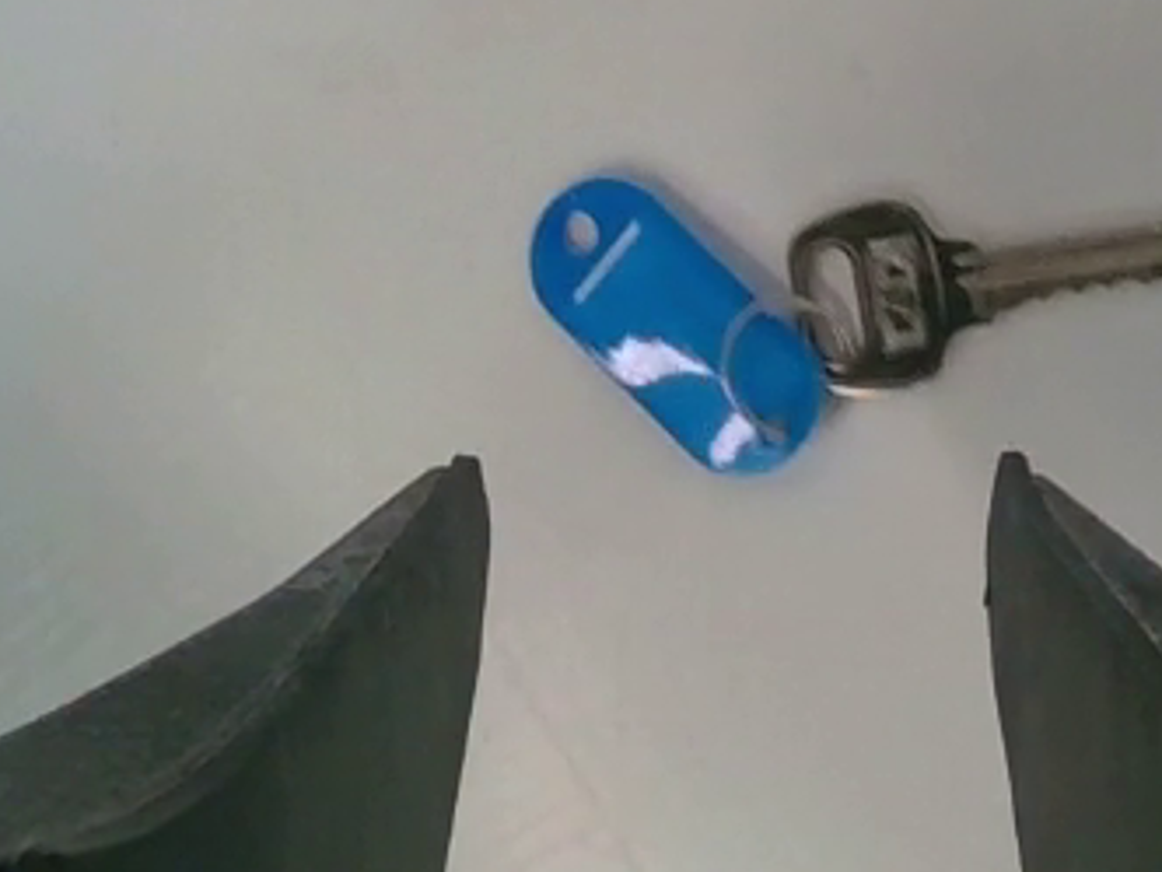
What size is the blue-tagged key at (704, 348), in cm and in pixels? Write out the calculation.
Actual size: about 4.8 cm
Edge pixels: (549, 206), (804, 440)
Apparent size = sqrt((804 - 549)^2 + (440 - 206)^2) = 346 px
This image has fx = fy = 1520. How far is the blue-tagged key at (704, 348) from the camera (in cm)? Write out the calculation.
Depth = focal length * actual size / apparent size = 1520 * 4.8 / 346 = 21.1 cm
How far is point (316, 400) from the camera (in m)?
0.223
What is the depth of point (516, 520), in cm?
21.6
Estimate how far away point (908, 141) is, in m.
0.200
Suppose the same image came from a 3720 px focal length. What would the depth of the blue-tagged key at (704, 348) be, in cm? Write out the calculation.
Depth = focal length * actual size / apparent size = 3720 * 4.8 / 346 = 51.6 cm
